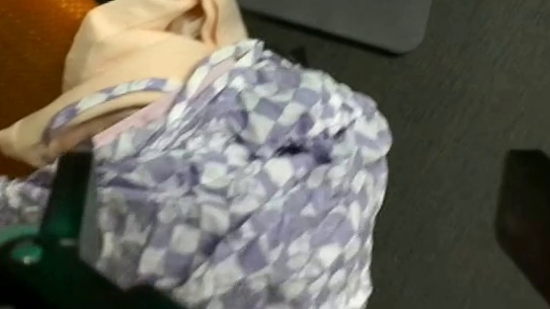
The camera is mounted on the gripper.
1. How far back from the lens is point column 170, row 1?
45.0 cm
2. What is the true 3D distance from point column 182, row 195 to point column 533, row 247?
24.8 cm
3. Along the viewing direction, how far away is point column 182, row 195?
38.5 cm
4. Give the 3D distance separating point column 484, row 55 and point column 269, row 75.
107.3 cm
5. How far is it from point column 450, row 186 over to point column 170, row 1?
99.1 cm
